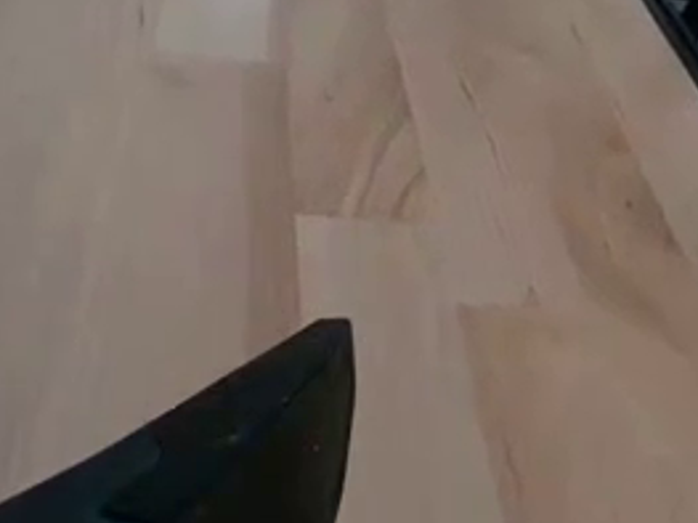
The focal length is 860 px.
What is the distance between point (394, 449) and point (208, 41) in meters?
0.180

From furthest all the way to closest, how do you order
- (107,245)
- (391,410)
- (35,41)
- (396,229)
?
(35,41)
(396,229)
(107,245)
(391,410)

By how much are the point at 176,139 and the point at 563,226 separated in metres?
0.132

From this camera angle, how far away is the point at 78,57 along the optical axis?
30.6 cm

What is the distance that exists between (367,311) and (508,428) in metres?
0.052

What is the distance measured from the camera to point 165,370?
22.6 cm

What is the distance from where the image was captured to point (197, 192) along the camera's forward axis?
272 mm

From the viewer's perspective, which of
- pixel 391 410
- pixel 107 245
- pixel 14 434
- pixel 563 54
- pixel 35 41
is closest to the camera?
pixel 14 434

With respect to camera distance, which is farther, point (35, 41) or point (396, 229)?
point (35, 41)

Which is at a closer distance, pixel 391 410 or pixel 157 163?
pixel 391 410

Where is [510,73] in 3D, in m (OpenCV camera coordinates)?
(0.069, -0.080, 0.357)

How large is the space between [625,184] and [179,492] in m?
0.281

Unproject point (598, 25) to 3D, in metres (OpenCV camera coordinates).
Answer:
(0.124, -0.117, 0.407)

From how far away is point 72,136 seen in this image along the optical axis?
0.278 metres

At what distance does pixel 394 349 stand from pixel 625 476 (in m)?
0.072

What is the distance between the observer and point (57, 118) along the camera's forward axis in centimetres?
28.2

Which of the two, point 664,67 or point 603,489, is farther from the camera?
point 664,67

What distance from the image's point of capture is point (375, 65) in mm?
340

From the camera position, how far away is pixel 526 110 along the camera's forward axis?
340mm

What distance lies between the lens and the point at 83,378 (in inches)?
8.67

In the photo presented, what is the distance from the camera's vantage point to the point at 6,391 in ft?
0.705

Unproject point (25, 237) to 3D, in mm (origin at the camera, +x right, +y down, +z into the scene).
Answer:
(-85, -7, 247)

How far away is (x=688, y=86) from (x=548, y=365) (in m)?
0.203
